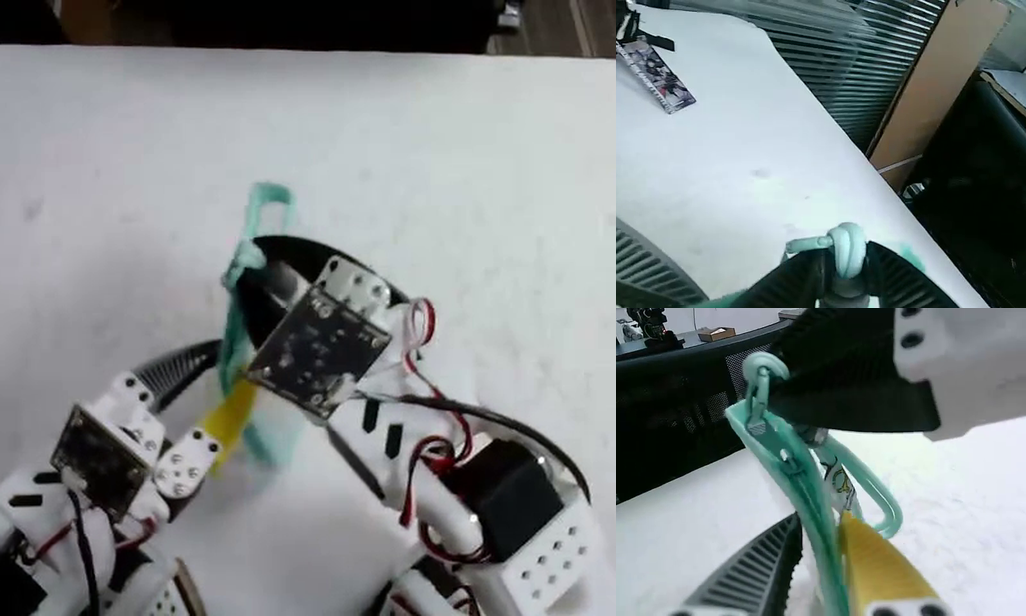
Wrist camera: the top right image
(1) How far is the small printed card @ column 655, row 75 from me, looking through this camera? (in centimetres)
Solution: The small printed card @ column 655, row 75 sits about 47.7 centimetres away.
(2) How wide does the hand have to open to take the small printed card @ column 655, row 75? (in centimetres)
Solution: I'd estimate 4.0 centimetres.
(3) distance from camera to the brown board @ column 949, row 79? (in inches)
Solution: The depth is 47.6 inches.
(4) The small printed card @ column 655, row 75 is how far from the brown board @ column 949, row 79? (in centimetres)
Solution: Somewhere around 94.4 centimetres.
